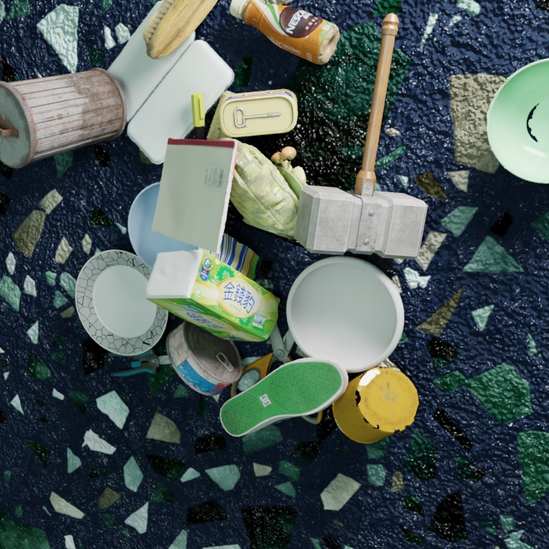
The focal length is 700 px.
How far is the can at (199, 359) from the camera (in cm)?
114.4
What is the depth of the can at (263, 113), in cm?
102.5
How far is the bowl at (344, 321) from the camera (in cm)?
105.8
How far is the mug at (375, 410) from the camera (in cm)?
103.3
